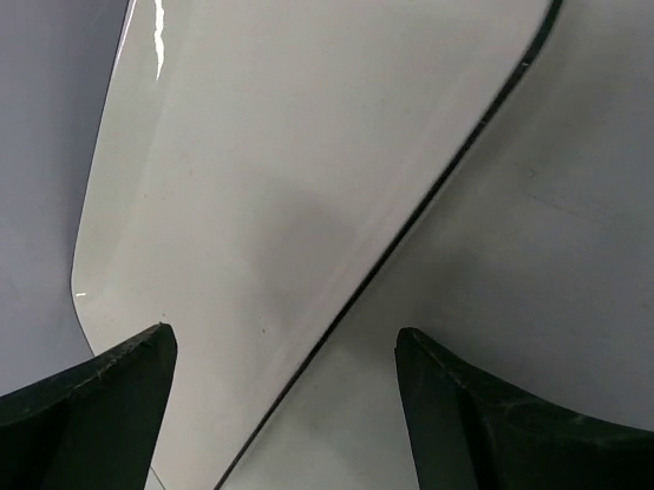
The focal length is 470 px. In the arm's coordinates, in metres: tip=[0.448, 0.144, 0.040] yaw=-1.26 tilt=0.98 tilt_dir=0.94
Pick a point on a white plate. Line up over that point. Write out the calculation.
White plate: at (279, 132)
Going straight down, the gripper lands at: (333, 324)
Offset right in the picture ≈ -0.025 m
Offset up in the picture ≈ 0.069 m
Picture right, in the arm's axes = (cos(yaw), sin(yaw)) = (cos(-1.26), sin(-1.26)) = (0.306, -0.952)
Picture up, in the arm's axes = (-sin(yaw), cos(yaw)) = (0.952, 0.306)
Move = offset right · picture right + offset up · picture up = -0.025 · (0.306, -0.952) + 0.069 · (0.952, 0.306) = (0.058, 0.045) m
New position = tip + move = (0.448, 0.144) + (0.058, 0.045) = (0.506, 0.189) m
Length of the move = √(0.058² + 0.045²) = 0.073 m
Lined up to begin with (within 0.02 m)? 0.073 ≥ 0.02, so no
